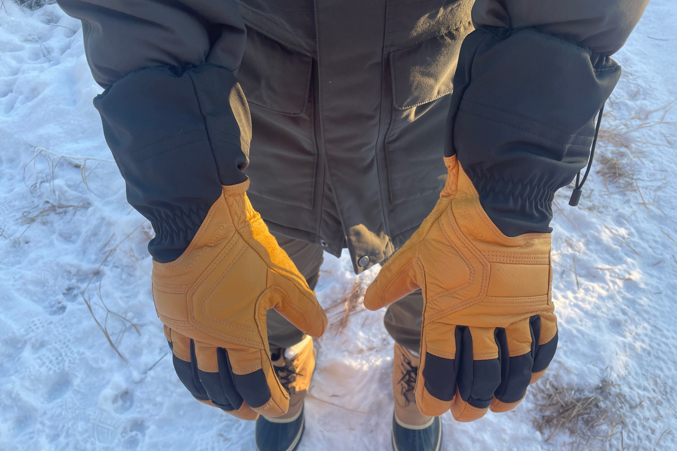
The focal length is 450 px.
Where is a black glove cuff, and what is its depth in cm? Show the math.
Pixel: (524, 120)
Endpoints: (506, 234), (538, 32)
Size in the image = sqrt((538 - 506)^2 + (234 - 32)^2) = 205 px
Actual size ≈ 16.0 cm
Distance from the camera = focal length * actual size / size in the image = 450 * 16.0 / 205 = 35.1 cm
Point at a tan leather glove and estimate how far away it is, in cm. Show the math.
Pixel: (474, 304)
Endpoints: (449, 158), (492, 410)
Size in the image = sqrt((492 - 449)^2 + (410 - 158)^2) = 256 px
Actual size ≈ 23.1 cm
Distance from the camera = focal length * actual size / size in the image = 450 * 23.1 / 256 = 40.6 cm
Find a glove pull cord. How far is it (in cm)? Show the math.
Pixel: (588, 170)
Endpoints: (573, 205), (602, 105)
Size in the image = sqrt((602 - 573)^2 + (205 - 105)^2) = 104 px
Actual size ≈ 10.7 cm
Distance from the camera = focal length * actual size / size in the image = 450 * 10.7 / 104 = 46.3 cm
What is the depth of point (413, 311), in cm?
58.0
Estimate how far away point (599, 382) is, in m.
0.640
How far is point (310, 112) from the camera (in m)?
0.451
